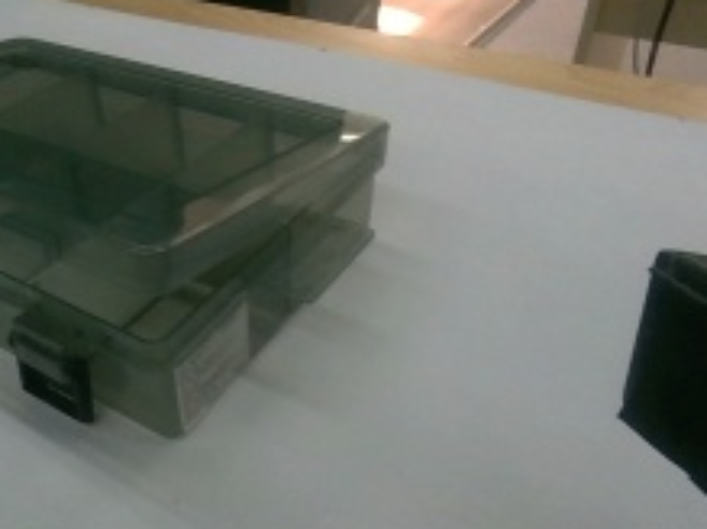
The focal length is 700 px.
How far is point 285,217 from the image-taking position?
217mm

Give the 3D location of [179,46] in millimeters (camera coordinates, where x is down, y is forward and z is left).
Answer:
(-143, 452, 114)

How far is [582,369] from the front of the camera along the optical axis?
0.767 feet

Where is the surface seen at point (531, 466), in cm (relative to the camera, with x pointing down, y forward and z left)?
(5.6, 20.1, -4.8)

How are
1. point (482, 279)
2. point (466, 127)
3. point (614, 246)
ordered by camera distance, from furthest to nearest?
point (466, 127) > point (614, 246) > point (482, 279)

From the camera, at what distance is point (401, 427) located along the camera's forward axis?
0.685ft

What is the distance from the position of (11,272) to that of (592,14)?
1556 millimetres

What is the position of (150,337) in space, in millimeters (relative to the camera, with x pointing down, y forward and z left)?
(19, 175, 52)

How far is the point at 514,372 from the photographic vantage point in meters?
0.231

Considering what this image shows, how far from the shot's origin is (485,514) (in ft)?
0.615

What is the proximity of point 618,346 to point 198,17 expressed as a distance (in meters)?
0.443

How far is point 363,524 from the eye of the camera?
0.596 feet

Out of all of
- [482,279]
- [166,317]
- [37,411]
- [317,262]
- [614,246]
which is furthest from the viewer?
[614,246]

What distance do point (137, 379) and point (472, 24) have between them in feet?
8.585

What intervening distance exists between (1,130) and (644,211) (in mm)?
264

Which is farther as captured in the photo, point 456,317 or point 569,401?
point 456,317

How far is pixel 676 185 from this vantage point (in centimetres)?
32.8

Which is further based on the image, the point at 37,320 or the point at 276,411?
the point at 276,411

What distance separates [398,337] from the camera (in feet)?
0.790

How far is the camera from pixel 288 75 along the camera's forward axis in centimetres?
41.6

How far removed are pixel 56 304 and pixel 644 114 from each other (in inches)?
12.34

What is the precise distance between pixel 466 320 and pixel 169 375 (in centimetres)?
11.2

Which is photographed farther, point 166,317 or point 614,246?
point 614,246
